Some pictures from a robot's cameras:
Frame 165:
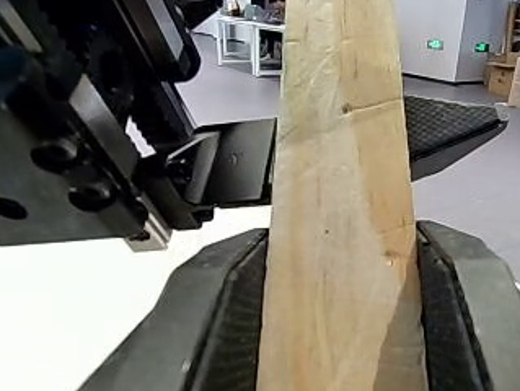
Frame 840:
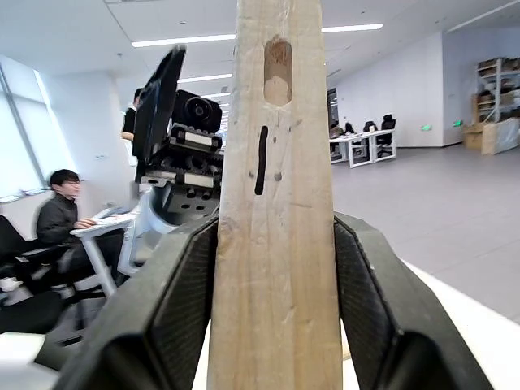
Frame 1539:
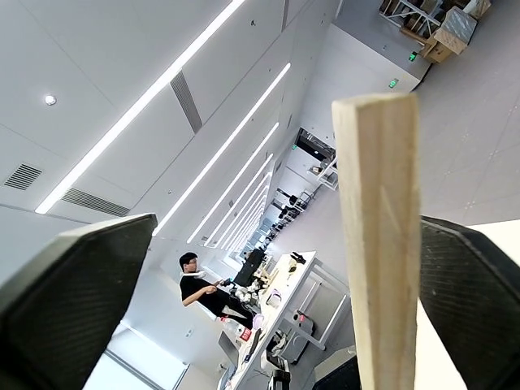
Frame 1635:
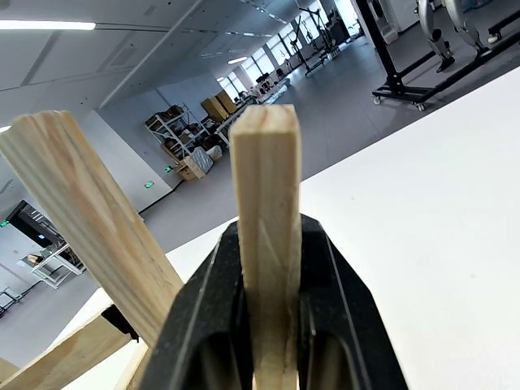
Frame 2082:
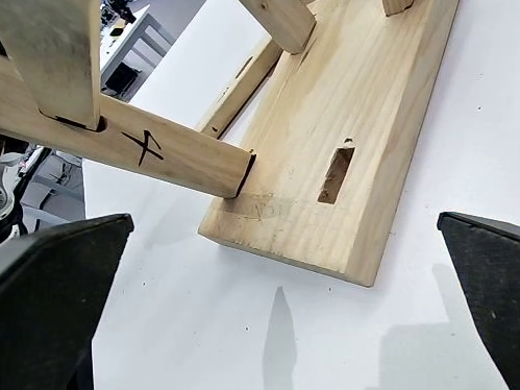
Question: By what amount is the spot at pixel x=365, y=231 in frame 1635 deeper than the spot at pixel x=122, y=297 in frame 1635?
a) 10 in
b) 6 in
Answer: b) 6 in

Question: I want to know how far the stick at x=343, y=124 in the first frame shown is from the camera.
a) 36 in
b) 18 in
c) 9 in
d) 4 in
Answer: d) 4 in

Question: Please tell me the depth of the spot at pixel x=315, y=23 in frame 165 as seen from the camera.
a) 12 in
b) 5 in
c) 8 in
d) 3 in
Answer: b) 5 in

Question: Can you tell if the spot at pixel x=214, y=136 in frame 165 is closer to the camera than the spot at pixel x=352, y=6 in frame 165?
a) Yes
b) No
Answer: b) No

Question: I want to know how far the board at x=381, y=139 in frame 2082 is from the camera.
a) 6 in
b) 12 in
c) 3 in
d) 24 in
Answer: a) 6 in

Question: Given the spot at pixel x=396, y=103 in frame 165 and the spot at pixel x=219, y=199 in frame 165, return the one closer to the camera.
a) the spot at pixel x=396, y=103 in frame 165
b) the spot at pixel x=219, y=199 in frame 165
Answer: a) the spot at pixel x=396, y=103 in frame 165

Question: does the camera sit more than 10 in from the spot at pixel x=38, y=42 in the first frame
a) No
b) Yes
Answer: a) No

